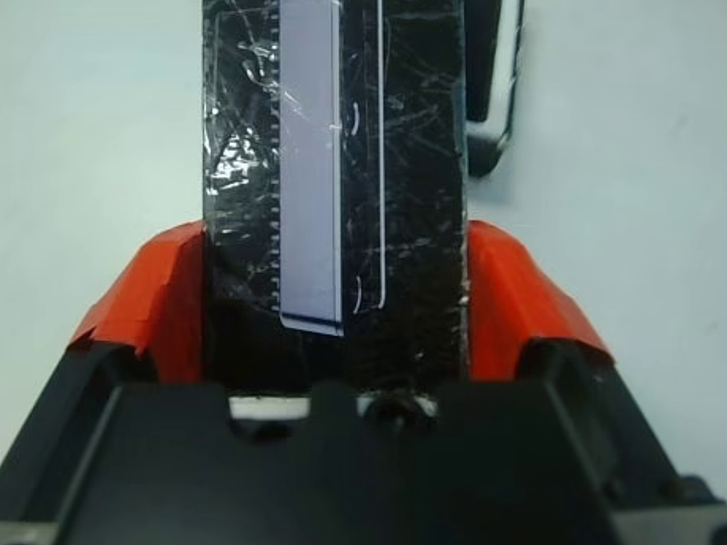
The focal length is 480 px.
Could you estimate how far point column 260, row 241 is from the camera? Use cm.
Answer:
11.1cm.
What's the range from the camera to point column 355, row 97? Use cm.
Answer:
11.0cm.
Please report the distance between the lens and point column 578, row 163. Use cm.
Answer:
20.7cm.
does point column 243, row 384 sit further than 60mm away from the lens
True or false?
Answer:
True.
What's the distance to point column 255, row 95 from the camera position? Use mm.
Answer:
113mm.
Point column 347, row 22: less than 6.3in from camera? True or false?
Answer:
True.
